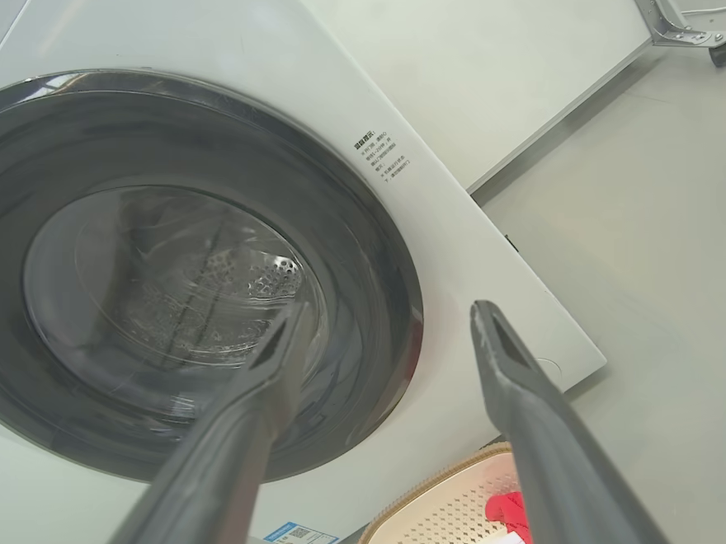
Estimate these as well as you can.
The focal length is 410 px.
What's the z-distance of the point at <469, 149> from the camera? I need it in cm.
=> Estimated at 109 cm.
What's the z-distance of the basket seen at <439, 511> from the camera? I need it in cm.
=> Estimated at 54 cm.
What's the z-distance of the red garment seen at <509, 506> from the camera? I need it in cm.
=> Estimated at 46 cm.
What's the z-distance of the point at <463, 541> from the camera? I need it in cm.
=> Estimated at 53 cm.
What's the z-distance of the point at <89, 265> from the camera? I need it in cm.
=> Estimated at 47 cm.
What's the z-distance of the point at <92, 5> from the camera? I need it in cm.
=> Estimated at 34 cm.
